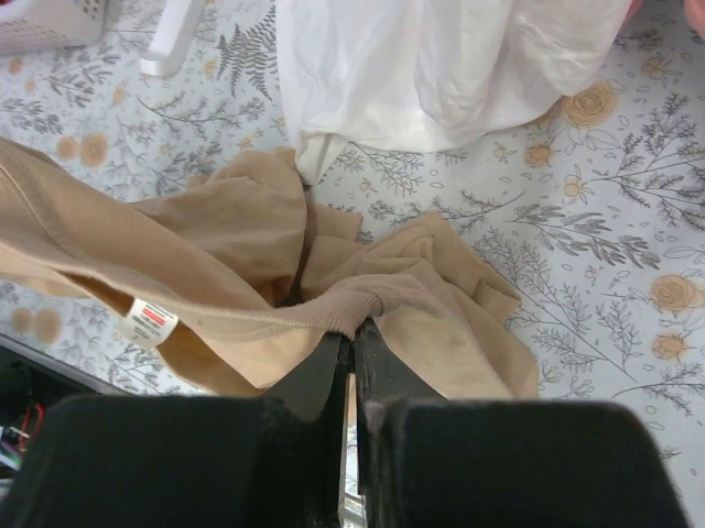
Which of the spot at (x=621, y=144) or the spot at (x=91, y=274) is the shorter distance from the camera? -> the spot at (x=91, y=274)
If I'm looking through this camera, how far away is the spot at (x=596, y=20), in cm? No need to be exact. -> ~17 cm
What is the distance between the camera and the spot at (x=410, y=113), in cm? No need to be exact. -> ~37 cm
